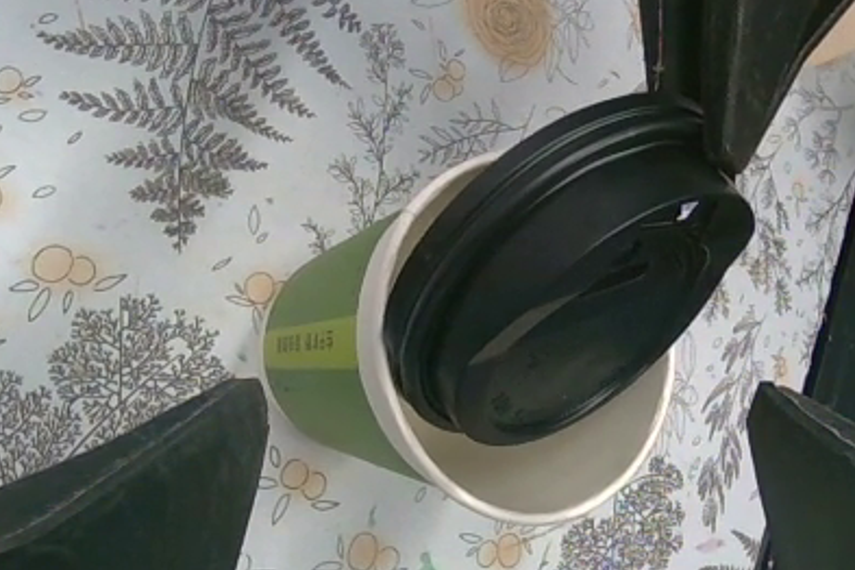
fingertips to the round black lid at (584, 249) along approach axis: 22 millimeters
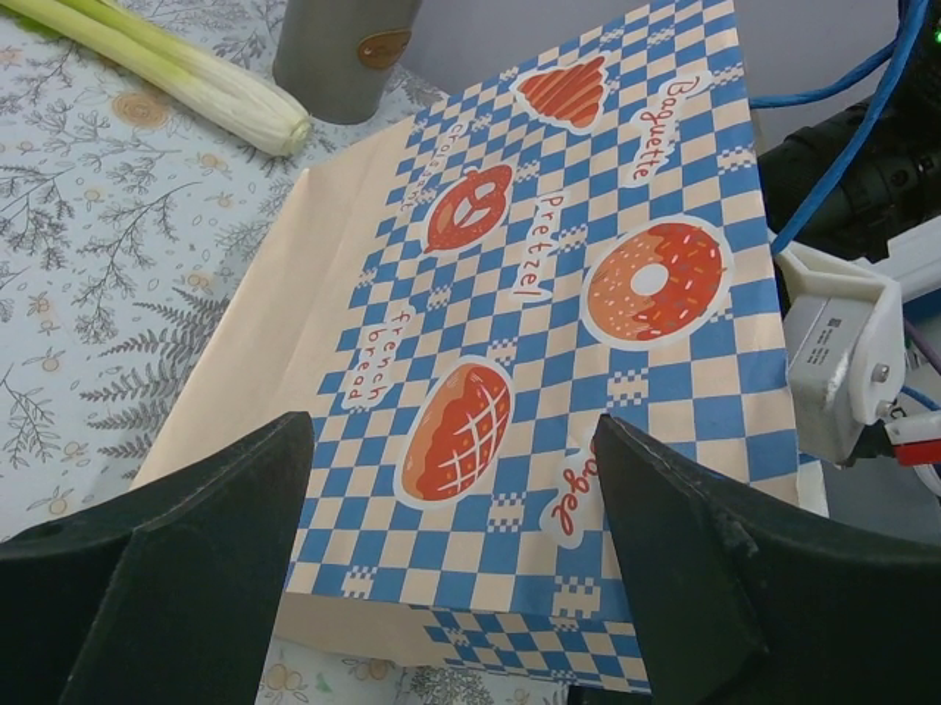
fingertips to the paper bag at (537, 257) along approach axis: 89 millimeters
